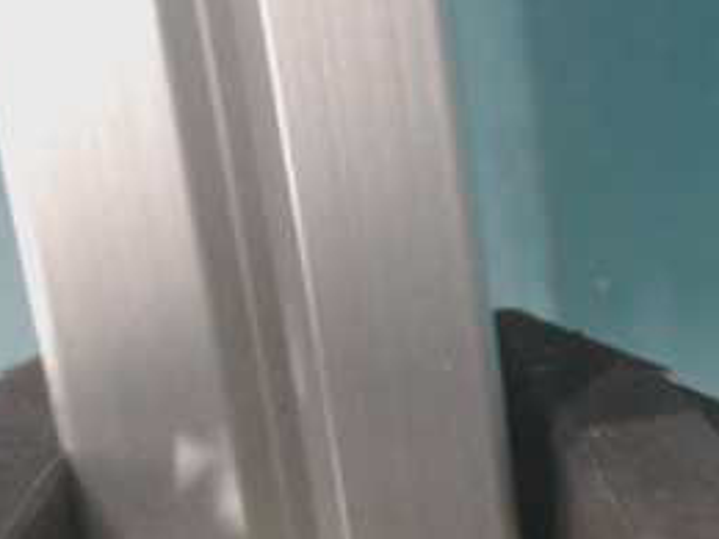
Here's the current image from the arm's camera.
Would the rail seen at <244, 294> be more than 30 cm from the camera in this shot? no
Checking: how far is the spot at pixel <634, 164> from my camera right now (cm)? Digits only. 28.2
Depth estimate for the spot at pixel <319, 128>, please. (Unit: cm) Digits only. 11.2
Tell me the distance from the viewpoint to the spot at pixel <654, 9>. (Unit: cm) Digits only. 27.5
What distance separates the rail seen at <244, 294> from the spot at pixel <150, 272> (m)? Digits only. 0.006
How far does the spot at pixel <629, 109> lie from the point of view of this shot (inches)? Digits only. 11.0
